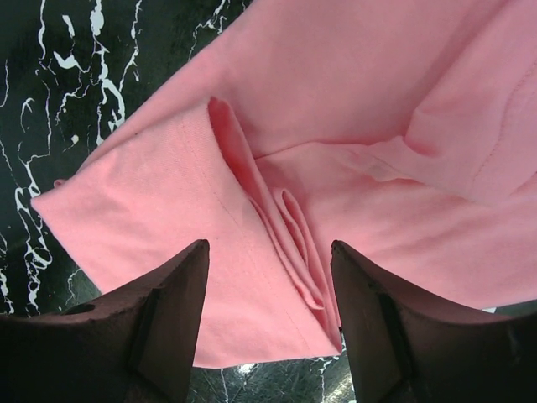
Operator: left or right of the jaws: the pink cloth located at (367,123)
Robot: Right
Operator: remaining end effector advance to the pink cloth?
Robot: 4.8 centimeters
